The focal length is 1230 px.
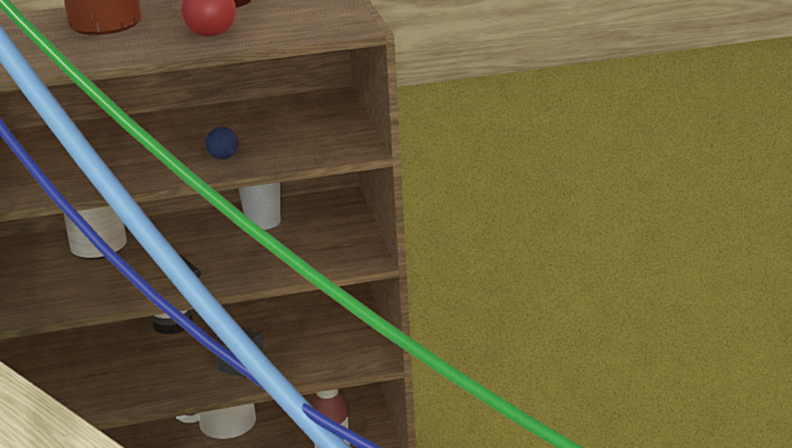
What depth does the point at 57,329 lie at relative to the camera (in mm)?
1480

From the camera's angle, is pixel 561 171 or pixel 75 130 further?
pixel 561 171

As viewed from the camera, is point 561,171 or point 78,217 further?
point 561,171

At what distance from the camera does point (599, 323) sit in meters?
2.287

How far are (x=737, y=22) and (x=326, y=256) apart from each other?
2323mm

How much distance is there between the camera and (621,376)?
2.133 m

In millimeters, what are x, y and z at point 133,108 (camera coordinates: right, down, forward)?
(-352, -155, 1644)

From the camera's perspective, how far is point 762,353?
85.63 inches

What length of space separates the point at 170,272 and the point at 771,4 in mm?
3469

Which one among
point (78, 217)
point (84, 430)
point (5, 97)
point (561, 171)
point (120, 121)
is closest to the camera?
point (120, 121)

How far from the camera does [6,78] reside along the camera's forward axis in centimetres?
134.3

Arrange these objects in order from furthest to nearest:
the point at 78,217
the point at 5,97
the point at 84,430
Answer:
the point at 5,97 → the point at 84,430 → the point at 78,217

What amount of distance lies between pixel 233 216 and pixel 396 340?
55 millimetres

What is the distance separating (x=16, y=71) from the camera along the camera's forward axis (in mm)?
347

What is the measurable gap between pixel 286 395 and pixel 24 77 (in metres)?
0.116

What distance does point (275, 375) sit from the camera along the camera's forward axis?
336 millimetres

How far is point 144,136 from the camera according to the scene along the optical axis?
1.072 ft

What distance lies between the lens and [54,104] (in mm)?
347

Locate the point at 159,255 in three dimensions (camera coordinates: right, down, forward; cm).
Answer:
(-6.6, 0.9, 34.2)

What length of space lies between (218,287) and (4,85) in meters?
0.366

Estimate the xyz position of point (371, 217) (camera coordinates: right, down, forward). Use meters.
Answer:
(-0.034, -0.010, 1.682)

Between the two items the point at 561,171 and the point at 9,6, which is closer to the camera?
the point at 9,6
